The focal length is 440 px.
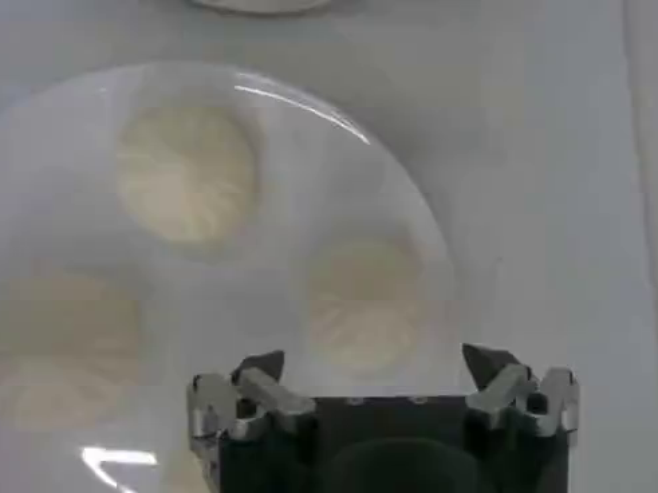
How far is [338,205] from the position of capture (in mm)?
284

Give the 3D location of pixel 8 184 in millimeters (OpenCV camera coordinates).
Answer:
(-168, -33, 239)

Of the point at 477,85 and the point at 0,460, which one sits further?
the point at 477,85

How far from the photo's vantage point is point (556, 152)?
1.130ft

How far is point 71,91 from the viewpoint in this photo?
24.2 centimetres

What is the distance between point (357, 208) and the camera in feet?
0.934

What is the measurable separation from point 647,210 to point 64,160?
1.434ft

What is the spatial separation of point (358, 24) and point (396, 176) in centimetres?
12.3

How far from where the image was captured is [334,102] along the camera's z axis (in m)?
0.306

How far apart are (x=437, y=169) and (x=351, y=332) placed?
134 millimetres

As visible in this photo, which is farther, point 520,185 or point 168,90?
point 520,185

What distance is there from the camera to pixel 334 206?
28.4 centimetres

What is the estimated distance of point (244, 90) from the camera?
267mm

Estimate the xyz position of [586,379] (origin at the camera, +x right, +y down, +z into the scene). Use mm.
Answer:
(204, 105, 330)

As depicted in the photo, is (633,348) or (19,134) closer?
(19,134)

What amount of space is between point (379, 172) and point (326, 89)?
7.5cm

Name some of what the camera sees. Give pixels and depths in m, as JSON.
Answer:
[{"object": "baozi", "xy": [359, 302], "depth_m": 0.286}]

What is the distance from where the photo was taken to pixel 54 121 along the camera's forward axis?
0.796ft
